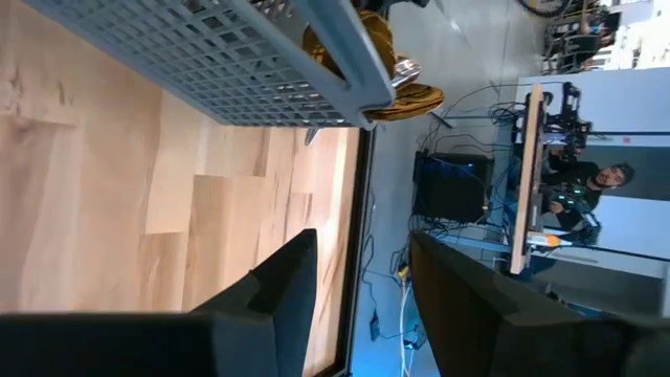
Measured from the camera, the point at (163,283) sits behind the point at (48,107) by 3.0 inches.
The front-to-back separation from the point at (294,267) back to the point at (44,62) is 5.5 inches.
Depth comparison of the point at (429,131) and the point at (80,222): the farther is the point at (429,131).
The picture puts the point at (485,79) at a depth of 140.9 inches.
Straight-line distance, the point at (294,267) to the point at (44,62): 9.7 inches.
